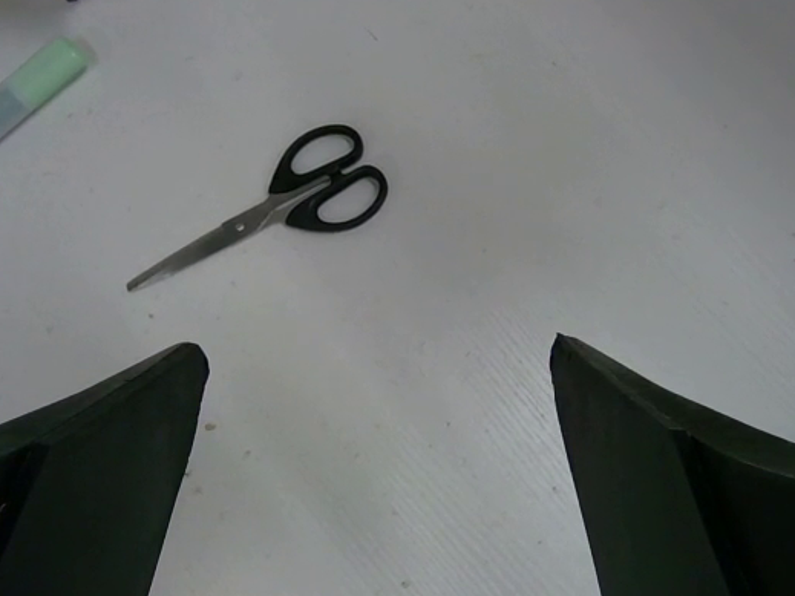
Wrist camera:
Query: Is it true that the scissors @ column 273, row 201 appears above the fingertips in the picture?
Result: Yes
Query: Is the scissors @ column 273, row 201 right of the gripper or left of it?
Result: Left
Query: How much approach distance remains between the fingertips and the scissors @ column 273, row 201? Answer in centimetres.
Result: Around 17.6 centimetres
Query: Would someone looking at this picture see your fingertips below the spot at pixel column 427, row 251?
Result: Yes
